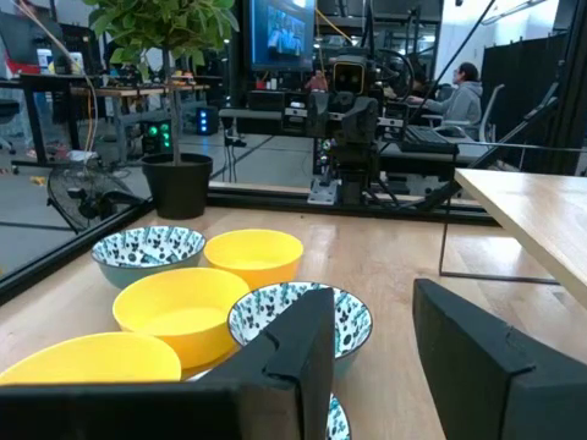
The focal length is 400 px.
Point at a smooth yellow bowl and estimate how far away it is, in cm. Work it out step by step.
Position in the image: (119, 356)
Opposite edges: (23, 360), (177, 355)
Apparent span = sqrt((177 - 23)**2 + (360 - 355)**2) = 154 px
Actual span ~ 9.8 cm
Distance = focal length * actual span / apparent span = 400 * 9.8 / 154 = 25.5 cm
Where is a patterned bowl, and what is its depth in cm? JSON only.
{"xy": [258, 307], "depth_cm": 35.3}
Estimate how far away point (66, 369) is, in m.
0.272
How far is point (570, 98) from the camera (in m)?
0.671
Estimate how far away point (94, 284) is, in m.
0.465
